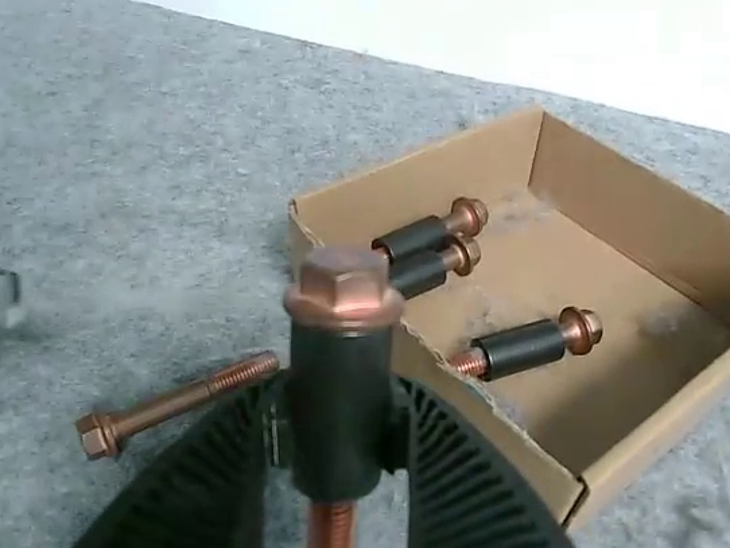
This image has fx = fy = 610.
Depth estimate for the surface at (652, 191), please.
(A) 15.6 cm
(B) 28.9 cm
B

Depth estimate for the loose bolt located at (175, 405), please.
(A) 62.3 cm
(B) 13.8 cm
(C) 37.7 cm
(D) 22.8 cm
D

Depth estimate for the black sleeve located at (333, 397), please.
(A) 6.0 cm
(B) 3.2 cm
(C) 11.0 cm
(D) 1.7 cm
C

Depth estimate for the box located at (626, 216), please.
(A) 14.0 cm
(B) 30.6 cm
B

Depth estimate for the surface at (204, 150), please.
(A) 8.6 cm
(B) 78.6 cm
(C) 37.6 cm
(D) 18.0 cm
C

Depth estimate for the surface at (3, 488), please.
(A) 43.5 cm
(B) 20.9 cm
B

